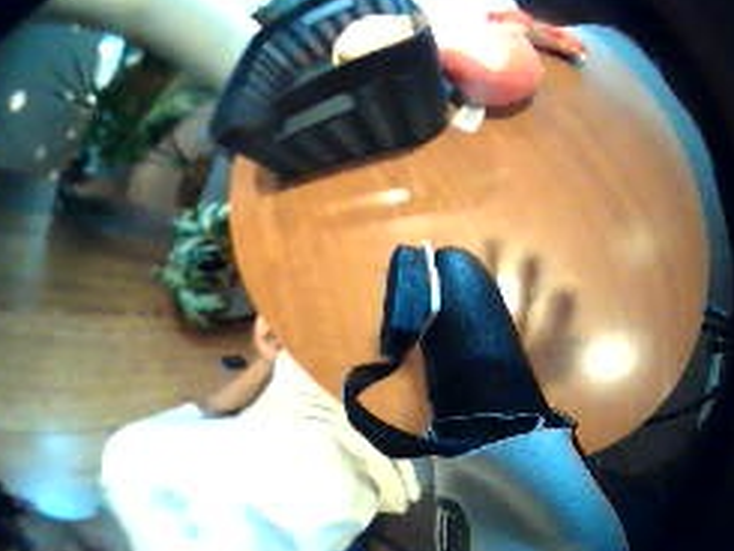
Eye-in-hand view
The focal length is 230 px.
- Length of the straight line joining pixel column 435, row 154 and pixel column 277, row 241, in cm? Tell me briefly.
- The Euclidean distance from pixel column 435, row 154 to pixel column 277, row 241 measures 22 cm.
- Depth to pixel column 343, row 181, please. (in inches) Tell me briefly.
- The camera is separated from pixel column 343, row 181 by 11 in.
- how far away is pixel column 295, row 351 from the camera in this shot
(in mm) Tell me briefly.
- The z-distance from the camera to pixel column 295, row 351 is 245 mm.
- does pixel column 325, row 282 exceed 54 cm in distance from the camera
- No.
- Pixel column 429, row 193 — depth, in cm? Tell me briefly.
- The camera sees pixel column 429, row 193 at a depth of 24 cm.
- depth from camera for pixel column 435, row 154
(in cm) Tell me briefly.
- In this image, the depth of pixel column 435, row 154 is roughly 24 cm.
